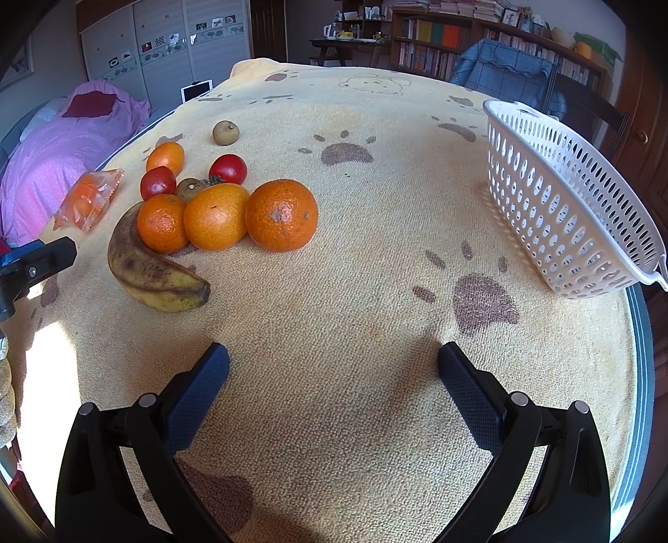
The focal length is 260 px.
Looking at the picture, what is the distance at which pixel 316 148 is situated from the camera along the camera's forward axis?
206 millimetres

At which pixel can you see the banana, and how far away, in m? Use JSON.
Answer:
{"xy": [150, 272], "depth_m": 0.109}

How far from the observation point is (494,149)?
127mm

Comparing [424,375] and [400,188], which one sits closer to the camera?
[424,375]

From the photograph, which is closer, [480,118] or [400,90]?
[480,118]

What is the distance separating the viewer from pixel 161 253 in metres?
0.134

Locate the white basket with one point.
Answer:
(572, 200)

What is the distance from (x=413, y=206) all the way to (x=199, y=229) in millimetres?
134

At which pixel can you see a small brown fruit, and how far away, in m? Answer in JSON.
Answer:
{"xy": [190, 189], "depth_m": 0.150}

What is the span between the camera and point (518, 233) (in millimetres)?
137

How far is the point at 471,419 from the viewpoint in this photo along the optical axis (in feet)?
0.233

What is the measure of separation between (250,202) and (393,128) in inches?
7.17

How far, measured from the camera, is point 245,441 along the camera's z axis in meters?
0.086

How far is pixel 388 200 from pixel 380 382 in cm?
11.8

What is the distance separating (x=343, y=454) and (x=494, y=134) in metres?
0.189

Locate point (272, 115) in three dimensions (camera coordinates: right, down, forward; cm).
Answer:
(-6.5, -17.5, 24.2)

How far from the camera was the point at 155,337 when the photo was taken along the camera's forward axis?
11.1 cm

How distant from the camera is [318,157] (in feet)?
0.650

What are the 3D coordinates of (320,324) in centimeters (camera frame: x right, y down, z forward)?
(-0.5, 2.4, 11.9)

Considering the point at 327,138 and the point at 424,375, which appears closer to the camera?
the point at 424,375

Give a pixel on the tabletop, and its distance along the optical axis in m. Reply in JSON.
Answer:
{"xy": [355, 334], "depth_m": 0.116}
